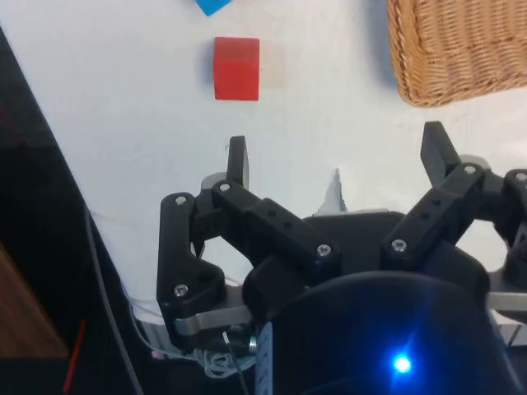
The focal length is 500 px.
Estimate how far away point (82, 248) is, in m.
1.382
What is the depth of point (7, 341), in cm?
102.1
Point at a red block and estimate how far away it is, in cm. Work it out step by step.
Position in the image: (237, 67)
Edges: (236, 37), (236, 100)
Size in pixels = 100 - 37 = 63 px
Real size ~ 6.9 cm
Depth = focal length * real size / size in pixels = 500 * 6.9 / 63 = 54.8 cm
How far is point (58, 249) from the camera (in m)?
1.413
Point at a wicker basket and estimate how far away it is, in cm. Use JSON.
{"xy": [449, 49], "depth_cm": 55.5}
